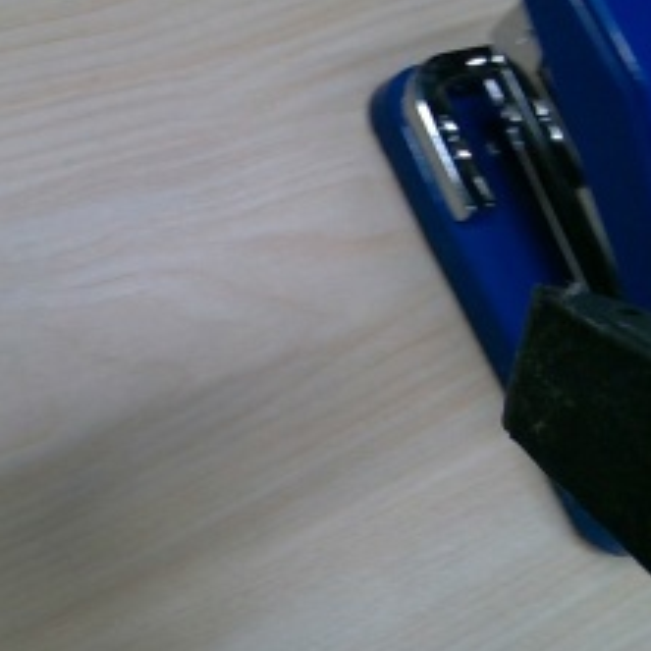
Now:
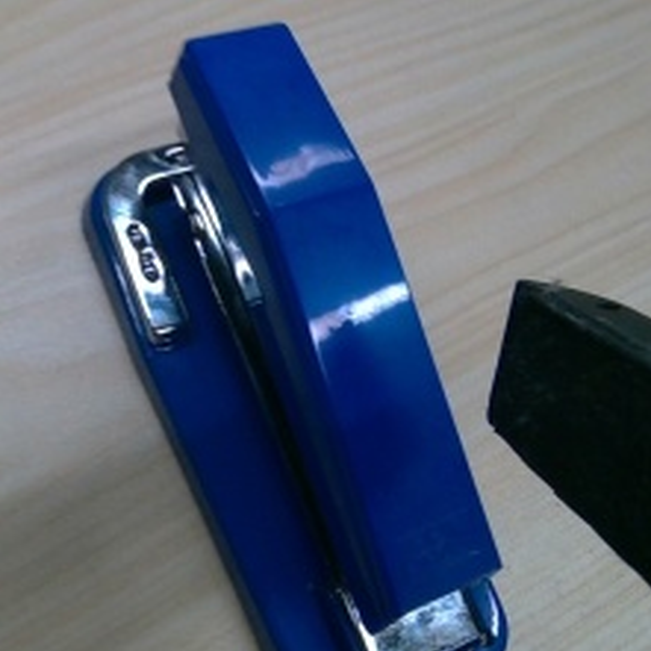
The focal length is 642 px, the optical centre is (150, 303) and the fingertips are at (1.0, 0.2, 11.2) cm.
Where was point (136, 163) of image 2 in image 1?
[438, 62]
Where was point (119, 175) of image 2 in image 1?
[420, 73]
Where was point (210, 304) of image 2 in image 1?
[518, 188]
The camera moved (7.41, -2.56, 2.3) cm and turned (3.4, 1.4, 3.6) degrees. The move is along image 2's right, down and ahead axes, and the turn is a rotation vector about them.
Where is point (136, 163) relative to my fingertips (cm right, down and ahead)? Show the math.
In image 1: (438, 62)
Lens distortion: small
With the camera's turn undone = (438, 62) rotated by (-3.4, -1.4, -3.6) degrees = (400, 90)
Disparity in x = 400 - 136 = 264 px
Pixels from centre = 400 - 150 = 250 px
Depth = (focal length × move right - pixels from centre × move ahead) / disparity = (642 × 7.41 - 250 × 2.3) / 264 = (4757.22 - 575) / 264 = 4182.22 / 264 = 15.8 cm
Right of the camera = (x - centre x) × depth / focal length = (136 - 150) × 15.8 / 642 = -0.3 cm
Down from the camera = (y - centre y) × depth / focal length = (163 - 303) × 15.8 / 642 = -3.4 cm
From the fingertips = (right, down, depth) - fingertips = (-0.3, -3.4, 15.8) - (1.0, 0.2, 11.2) = (-1.3, -3.6, 4.6) cm
If I closed now, would that point be between the fingertips? no
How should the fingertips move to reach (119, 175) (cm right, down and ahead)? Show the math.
In image 1: (420, 73)
Lens distortion: small
With the camera's turn undone = (420, 73) rotated by (-3.4, -1.4, -3.6) degrees = (383, 102)
Disparity in x = 383 - 119 = 264 px
Pixels from centre = 383 - 150 = 233 px
Depth = (focal length × move right - pixels from centre × move ahead) / disparity = (642 × 7.41 - 233 × 2.3) / 264 = (4757.22 - 535.9) / 264 = 4221.32 / 264 = 16.0 cm
Right of the camera = (x - centre x) × depth / focal length = (119 - 150) × 16.0 / 642 = -0.8 cm
Down from the camera = (y - centre y) × depth / focal length = (175 - 303) × 16.0 / 642 = -3.2 cm
From the fingertips = (right, down, depth) - fingertips = (-0.8, -3.2, 16.0) - (1.0, 0.2, 11.2) = (-1.8, -3.4, 4.8) cm
If I closed now, would that point be between the fingertips? no
